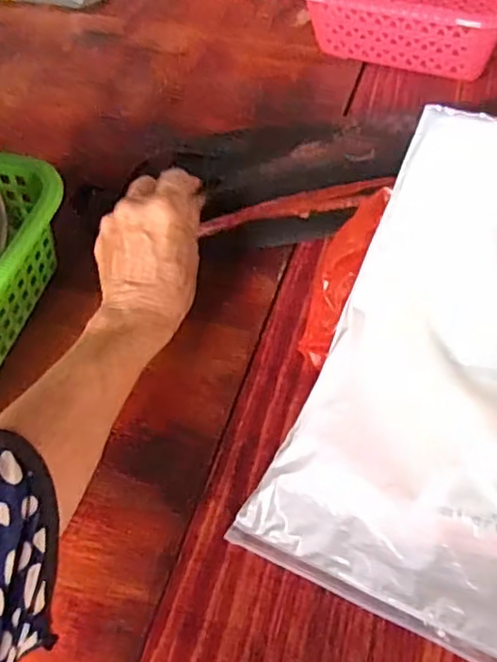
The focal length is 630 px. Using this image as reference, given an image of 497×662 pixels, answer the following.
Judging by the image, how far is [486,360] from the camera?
0.351 meters

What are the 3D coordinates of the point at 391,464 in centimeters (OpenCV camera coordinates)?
(8.0, 7.5, 34.6)

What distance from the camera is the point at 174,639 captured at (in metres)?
0.335

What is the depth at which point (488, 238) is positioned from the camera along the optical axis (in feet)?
1.240

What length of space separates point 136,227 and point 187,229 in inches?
1.24

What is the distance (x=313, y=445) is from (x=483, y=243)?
6.39 inches

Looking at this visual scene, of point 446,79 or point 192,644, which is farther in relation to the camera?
point 446,79

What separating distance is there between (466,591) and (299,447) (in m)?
0.116

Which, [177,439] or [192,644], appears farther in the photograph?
[177,439]

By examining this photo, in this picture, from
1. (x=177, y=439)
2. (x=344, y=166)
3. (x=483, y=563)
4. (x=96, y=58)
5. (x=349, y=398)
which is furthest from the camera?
(x=96, y=58)

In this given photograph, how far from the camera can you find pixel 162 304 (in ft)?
1.292

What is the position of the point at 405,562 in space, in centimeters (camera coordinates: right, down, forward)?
(8.5, 12.5, 33.2)

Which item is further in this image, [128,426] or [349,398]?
[128,426]

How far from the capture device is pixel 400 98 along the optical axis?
1.925ft

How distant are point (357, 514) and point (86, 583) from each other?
0.158m

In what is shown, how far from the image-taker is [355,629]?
327 mm

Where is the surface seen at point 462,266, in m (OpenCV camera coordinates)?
(0.132, -0.040, 0.378)

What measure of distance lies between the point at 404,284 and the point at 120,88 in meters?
0.417

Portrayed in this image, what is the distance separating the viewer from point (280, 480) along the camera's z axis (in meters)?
0.359

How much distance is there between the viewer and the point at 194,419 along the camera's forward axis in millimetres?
409

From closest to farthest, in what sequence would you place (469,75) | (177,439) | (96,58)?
(177,439)
(469,75)
(96,58)

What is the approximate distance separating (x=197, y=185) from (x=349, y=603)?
0.934 feet

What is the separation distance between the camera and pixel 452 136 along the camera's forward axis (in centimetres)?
40.8
